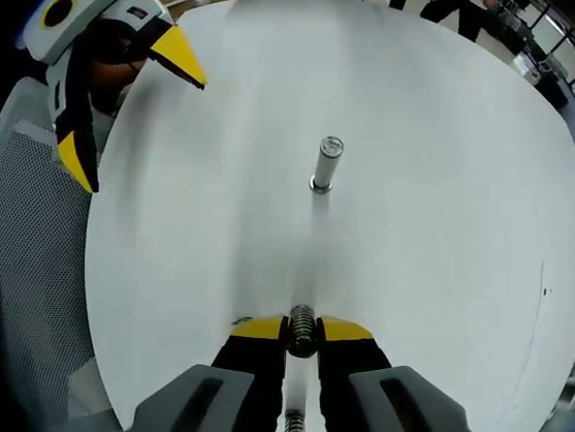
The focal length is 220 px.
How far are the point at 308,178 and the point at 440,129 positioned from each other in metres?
0.150

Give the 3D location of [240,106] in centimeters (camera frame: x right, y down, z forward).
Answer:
(-4.4, -9.9, 17.8)

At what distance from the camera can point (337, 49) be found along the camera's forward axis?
0.193 metres

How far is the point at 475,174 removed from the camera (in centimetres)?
15.9

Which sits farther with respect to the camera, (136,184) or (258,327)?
(136,184)

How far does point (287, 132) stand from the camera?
0.171 meters

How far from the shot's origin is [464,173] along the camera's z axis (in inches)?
6.27

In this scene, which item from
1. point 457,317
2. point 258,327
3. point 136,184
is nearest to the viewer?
point 258,327

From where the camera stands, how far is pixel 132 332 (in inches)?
5.58

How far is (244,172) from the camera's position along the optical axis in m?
0.165

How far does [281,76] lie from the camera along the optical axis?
18.4 centimetres

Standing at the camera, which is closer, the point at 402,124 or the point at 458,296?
the point at 458,296

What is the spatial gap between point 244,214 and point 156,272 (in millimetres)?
89

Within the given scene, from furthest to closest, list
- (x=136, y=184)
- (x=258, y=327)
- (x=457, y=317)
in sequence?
1. (x=136, y=184)
2. (x=457, y=317)
3. (x=258, y=327)

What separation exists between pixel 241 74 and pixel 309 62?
72mm

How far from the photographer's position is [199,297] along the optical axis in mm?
147

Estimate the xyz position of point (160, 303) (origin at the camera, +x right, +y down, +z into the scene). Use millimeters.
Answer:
(-105, 70, 147)

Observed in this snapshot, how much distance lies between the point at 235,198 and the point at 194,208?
3.5 centimetres

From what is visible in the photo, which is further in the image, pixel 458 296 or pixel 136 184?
pixel 136 184

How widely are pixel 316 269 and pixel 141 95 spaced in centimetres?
27.5

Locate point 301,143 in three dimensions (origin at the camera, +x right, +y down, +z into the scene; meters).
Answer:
(0.011, -0.058, 0.168)

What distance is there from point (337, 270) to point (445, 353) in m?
0.136

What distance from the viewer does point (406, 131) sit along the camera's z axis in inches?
6.63
